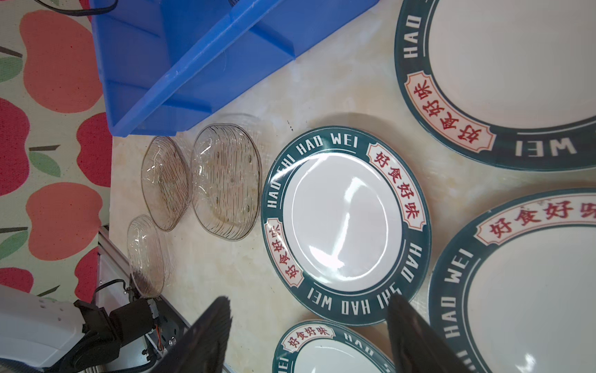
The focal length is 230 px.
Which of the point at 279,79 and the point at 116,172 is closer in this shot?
the point at 279,79

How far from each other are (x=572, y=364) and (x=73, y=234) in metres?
0.89

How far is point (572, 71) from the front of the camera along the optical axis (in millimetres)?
136

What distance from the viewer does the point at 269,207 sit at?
0.919 ft

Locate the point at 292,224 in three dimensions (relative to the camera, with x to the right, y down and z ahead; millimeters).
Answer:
(-5, 41, 275)

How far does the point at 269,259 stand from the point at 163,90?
21.7 centimetres

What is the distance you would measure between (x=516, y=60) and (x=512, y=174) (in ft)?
0.24

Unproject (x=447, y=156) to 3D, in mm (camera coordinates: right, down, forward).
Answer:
(122, -23, 184)

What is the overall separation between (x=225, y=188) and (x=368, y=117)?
0.738 ft

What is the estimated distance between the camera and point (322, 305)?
0.818 ft

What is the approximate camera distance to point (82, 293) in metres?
0.68

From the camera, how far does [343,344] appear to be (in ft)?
0.82

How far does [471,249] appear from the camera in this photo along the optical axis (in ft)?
0.56

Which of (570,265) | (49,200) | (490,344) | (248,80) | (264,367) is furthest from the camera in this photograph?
(49,200)

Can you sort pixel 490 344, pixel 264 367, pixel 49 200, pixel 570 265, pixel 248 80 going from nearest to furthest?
pixel 570 265
pixel 490 344
pixel 248 80
pixel 264 367
pixel 49 200

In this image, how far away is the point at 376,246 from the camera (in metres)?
0.22

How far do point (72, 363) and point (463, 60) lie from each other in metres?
0.58

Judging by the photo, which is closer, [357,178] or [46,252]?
[357,178]

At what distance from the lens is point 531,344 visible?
163 millimetres

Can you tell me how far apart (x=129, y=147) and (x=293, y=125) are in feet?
1.45

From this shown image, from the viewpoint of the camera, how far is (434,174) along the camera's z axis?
7.49 inches

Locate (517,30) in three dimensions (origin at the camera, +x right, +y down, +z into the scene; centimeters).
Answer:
(15.2, -10.1, 14.9)

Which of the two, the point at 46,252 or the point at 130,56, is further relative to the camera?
the point at 46,252
